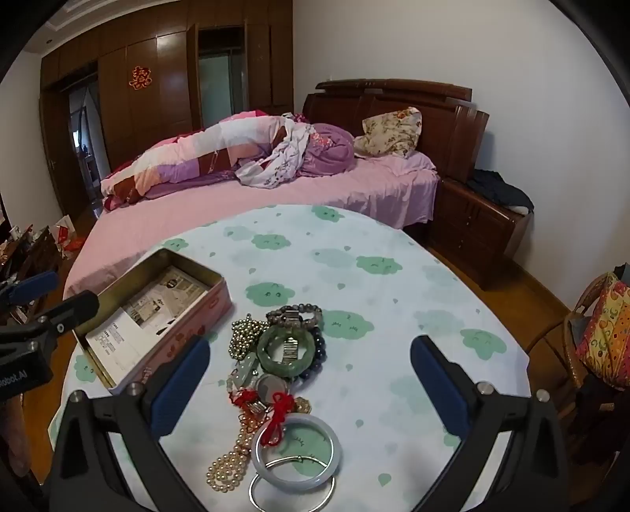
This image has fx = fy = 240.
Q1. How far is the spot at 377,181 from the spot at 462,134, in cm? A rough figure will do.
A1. 67 cm

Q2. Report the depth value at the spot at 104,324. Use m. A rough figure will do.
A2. 0.25 m

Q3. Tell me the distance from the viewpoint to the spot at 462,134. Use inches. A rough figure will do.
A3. 41 in

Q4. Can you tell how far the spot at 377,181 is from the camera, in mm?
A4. 1105 mm

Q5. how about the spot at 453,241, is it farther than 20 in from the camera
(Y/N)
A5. Y

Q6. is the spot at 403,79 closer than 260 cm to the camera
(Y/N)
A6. Y

